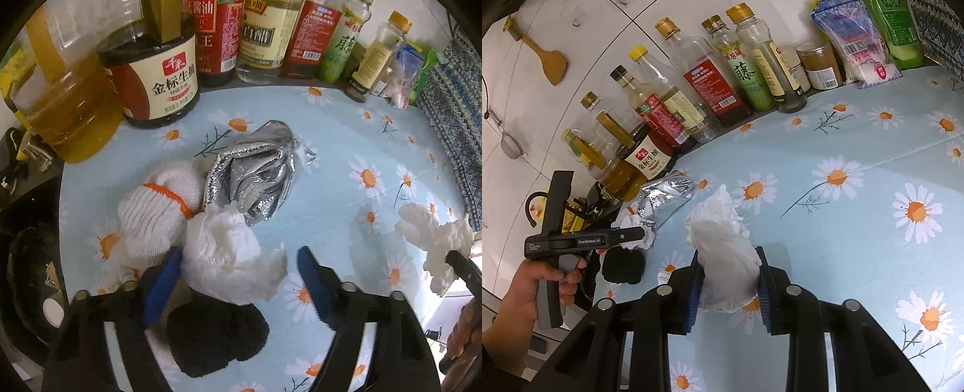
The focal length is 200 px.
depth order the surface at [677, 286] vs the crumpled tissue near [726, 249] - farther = the crumpled tissue near [726, 249]
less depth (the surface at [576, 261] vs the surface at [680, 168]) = the surface at [576, 261]
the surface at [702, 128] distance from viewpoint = 37.6 cm
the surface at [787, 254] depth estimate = 18.0 cm
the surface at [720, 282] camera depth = 10.4 cm
